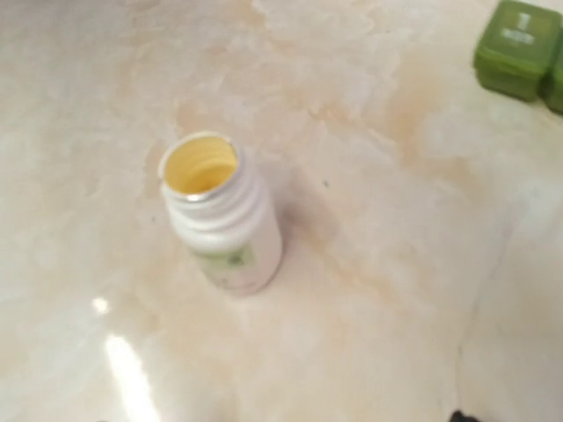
To grasp the white pill bottle, the gripper must open about 2.6 centimeters.
In this image, the depth of the white pill bottle is roughly 10.6 centimeters.
